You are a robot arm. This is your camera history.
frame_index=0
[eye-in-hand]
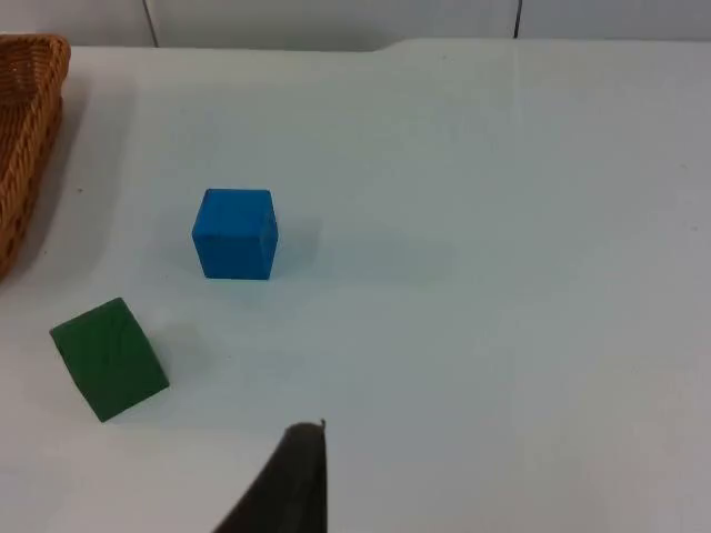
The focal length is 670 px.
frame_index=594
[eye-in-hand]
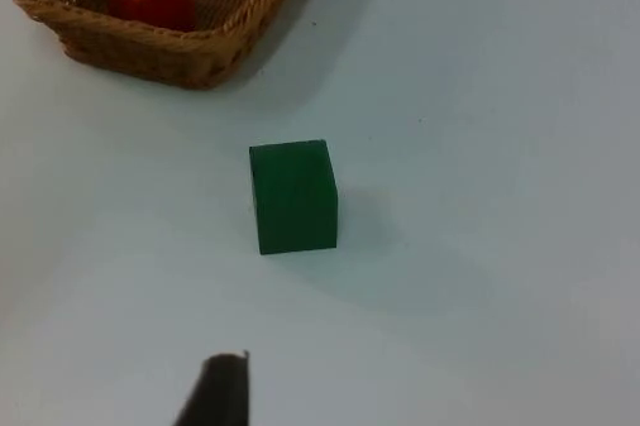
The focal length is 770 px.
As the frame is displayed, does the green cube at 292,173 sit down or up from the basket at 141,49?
down
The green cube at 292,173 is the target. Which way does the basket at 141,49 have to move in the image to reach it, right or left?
right
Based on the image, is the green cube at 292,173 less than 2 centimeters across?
no
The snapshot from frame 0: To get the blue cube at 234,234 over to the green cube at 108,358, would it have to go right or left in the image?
left
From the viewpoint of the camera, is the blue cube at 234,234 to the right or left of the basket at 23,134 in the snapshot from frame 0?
right
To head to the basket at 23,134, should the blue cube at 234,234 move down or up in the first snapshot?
up
